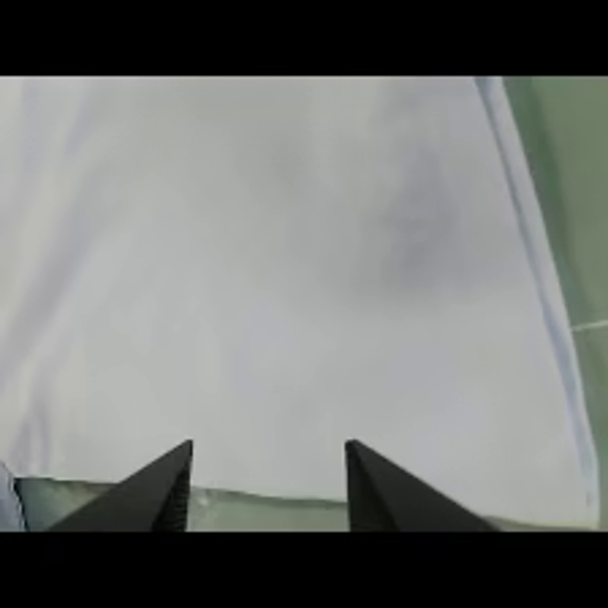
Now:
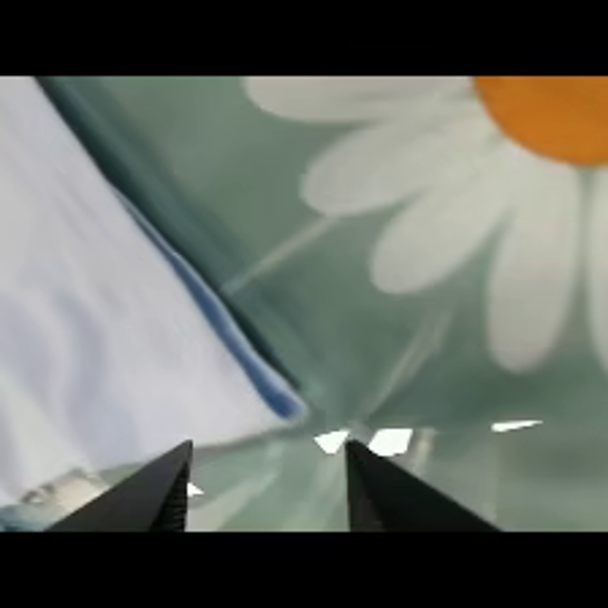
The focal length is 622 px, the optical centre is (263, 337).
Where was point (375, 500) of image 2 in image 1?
on the gripper
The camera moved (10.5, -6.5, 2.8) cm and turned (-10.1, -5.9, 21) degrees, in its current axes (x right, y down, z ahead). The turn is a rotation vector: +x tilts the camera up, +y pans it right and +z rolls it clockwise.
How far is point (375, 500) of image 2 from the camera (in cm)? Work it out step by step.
In image 1: it moves with the camera, so can't triangulate
Estimated depth ≈ 16.2 cm
